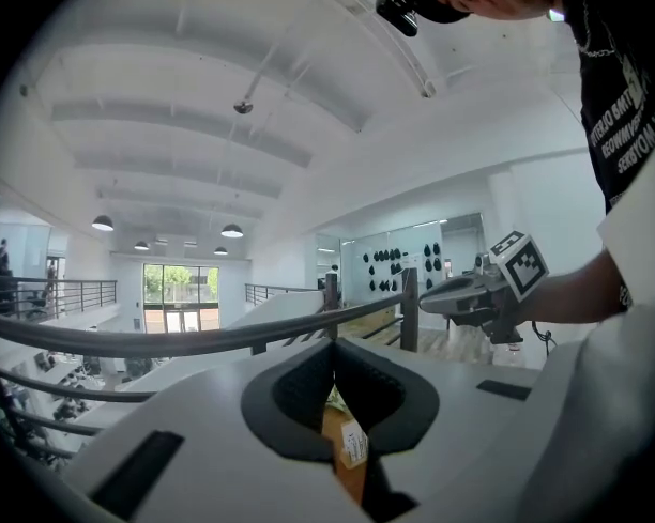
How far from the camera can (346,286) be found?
14.662 feet

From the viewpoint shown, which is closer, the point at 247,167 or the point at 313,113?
the point at 313,113

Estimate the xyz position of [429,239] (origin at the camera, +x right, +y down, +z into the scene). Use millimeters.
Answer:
(2204, -485, 3124)

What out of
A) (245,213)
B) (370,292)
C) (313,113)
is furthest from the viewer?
(245,213)

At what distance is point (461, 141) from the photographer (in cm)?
113.0

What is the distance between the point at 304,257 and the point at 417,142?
9.830ft

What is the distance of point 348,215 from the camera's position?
8.179 feet

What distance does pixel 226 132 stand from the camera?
2.108 m

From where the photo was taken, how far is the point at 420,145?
149.8 centimetres

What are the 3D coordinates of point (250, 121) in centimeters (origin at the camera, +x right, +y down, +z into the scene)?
(-128.0, -232.5, 203.3)

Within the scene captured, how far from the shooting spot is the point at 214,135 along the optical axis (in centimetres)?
201.1

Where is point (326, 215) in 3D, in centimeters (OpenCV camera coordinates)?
(-1.1, -81.0, 277.0)

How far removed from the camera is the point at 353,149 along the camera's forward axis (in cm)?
229.6

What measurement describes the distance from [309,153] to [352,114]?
126.7cm

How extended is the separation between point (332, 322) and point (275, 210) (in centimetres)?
432.1

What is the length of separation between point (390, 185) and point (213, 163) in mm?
3680

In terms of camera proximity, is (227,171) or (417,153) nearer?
(417,153)

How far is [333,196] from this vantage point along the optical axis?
2.646 meters

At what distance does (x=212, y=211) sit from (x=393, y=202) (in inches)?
199.94

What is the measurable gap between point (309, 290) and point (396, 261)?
2178 millimetres

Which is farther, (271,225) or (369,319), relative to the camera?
(271,225)

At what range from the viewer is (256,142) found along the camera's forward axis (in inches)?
97.80

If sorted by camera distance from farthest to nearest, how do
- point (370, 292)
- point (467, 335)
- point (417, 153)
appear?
point (370, 292)
point (467, 335)
point (417, 153)
